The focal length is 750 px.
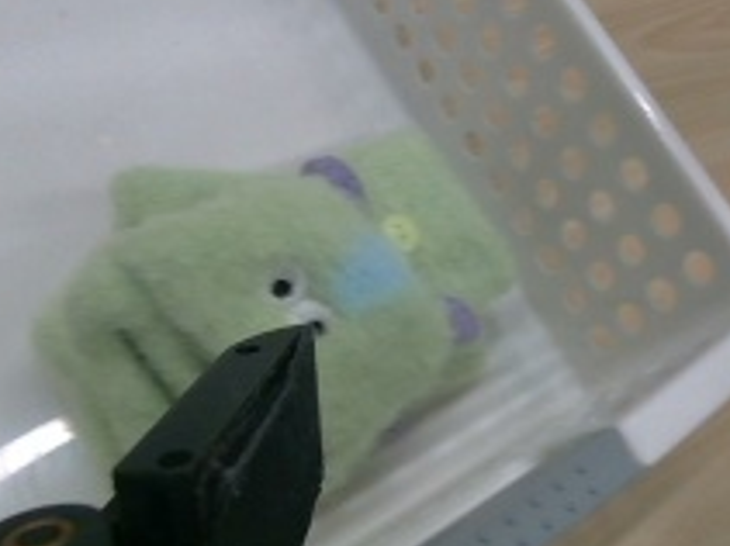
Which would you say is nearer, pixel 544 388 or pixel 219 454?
pixel 219 454

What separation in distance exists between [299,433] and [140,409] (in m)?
0.08

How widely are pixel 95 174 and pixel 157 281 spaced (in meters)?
0.08

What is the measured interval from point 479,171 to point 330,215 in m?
0.08

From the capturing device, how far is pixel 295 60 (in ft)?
0.88

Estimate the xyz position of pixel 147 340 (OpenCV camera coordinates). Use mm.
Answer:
(-42, 14, 157)

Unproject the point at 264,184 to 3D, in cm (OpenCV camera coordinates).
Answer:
(-2.2, -2.0, 17.9)

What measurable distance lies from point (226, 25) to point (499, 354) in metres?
0.14

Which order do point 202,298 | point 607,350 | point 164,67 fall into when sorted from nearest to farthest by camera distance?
point 202,298, point 607,350, point 164,67

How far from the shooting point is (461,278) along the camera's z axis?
20.5 centimetres

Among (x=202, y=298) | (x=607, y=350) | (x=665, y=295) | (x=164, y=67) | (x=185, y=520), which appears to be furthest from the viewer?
(x=164, y=67)

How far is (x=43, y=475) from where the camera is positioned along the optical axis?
191 mm

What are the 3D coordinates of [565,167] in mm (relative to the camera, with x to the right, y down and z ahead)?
(58, -31, 213)

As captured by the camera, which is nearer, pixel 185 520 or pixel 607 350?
pixel 185 520

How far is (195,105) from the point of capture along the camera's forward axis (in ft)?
0.82

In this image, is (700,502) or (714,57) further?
(714,57)

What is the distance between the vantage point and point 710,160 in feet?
1.00

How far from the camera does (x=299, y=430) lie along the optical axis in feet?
0.30

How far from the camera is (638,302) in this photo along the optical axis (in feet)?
0.67

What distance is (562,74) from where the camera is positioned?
0.20 metres

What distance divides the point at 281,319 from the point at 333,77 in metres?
0.13

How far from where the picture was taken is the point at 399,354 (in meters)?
0.17

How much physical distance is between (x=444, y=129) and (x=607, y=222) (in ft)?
0.24
